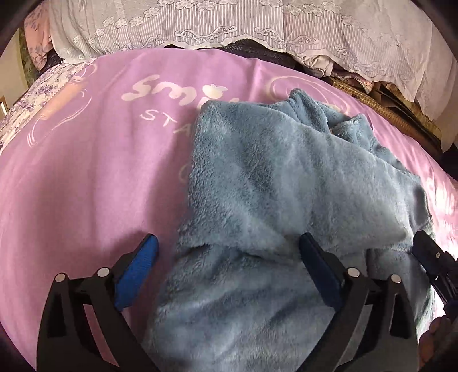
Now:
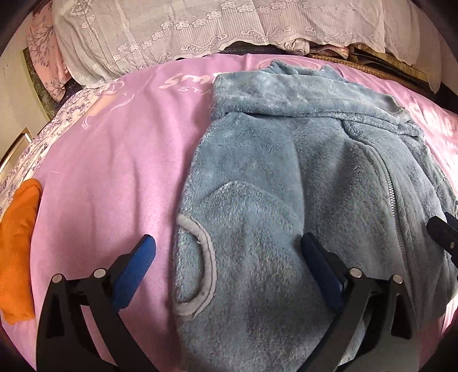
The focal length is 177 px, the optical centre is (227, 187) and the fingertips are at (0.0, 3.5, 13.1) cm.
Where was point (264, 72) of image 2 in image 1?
[287, 117]
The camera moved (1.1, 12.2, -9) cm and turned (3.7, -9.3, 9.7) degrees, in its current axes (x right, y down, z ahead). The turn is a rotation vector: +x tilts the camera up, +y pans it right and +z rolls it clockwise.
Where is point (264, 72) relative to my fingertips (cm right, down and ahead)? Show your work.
Match in image 1: (287, 117)
Lens distortion: too large to triangulate
Estimated depth ≈ 24.1 cm
Right of the camera ≈ 6.1 cm
Down from the camera ≈ -19.0 cm
Offset = (right, down, depth) - fingertips = (6.1, -19.0, 24.1) - (0.0, 3.5, 13.1) = (6.1, -22.5, 11.0) cm
If I closed now, would that point be between the fingertips? no
